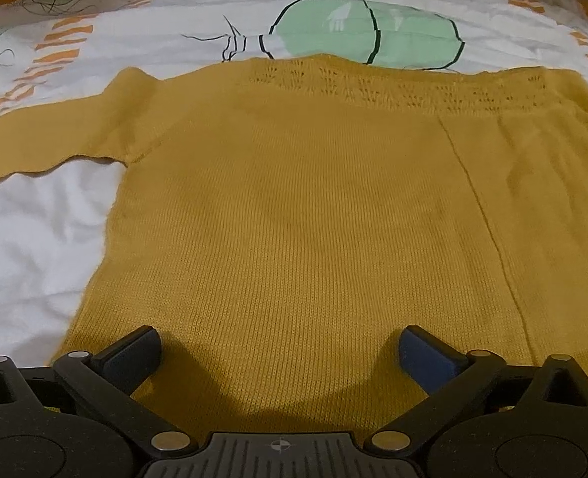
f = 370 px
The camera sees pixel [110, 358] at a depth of 93mm.
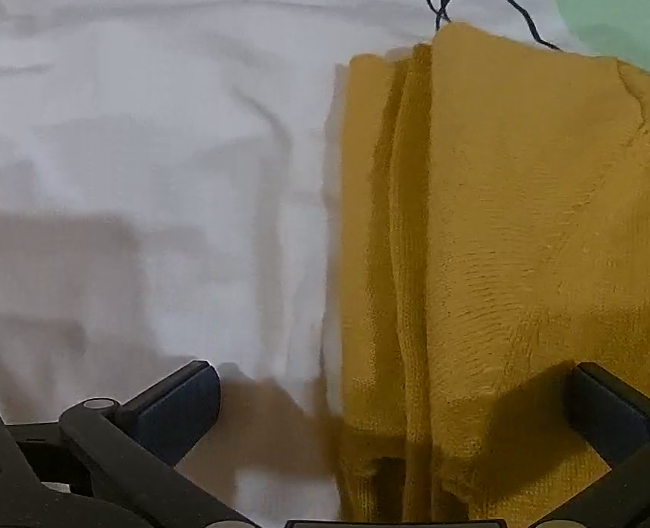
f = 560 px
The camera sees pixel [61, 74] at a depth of 182mm.
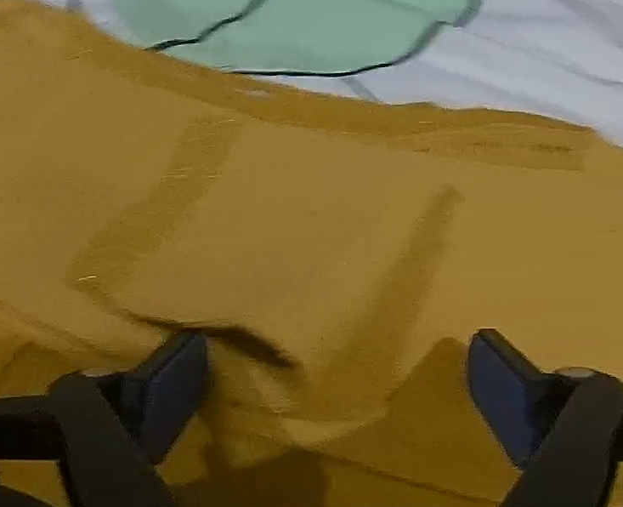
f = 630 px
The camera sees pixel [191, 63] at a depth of 257mm.
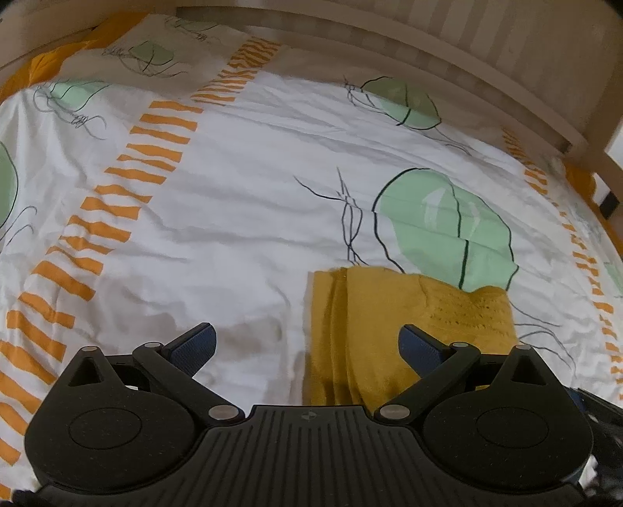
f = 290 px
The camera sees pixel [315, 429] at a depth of 56mm.
